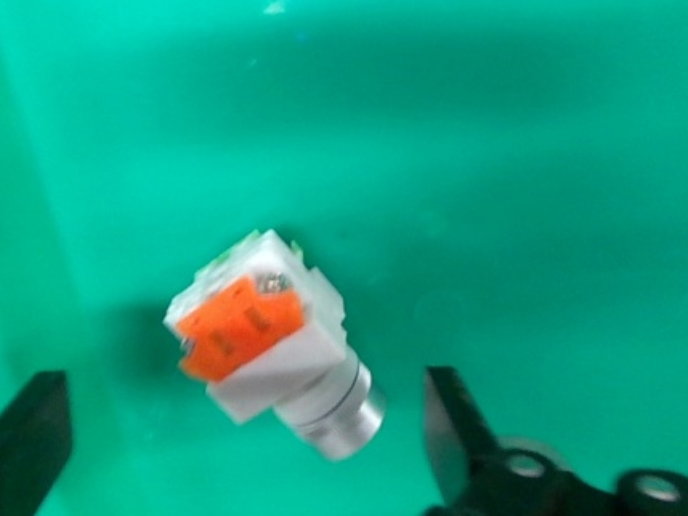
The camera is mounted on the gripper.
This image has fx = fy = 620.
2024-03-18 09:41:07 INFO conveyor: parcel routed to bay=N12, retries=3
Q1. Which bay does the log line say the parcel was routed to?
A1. Bay N12

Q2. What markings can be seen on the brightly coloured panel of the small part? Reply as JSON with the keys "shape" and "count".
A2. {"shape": "short dark bars", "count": 2}

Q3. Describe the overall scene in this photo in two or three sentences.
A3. A small white part with an orange panel and a silvery round end lies on a smooth, glossy green surface. Black gripper fingers reach in from the lower left and lower right. Nothing else is lying on the surface.

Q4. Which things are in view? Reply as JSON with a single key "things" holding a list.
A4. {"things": ["white and orange part with a silvery cylindrical end", "green surface", "black gripper fingers"]}

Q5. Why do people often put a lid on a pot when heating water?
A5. A lid keeps the heat in, so the water boils sooner.

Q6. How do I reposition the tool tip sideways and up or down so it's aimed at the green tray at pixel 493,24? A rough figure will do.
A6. 6 cm to the right, then 10 cm up

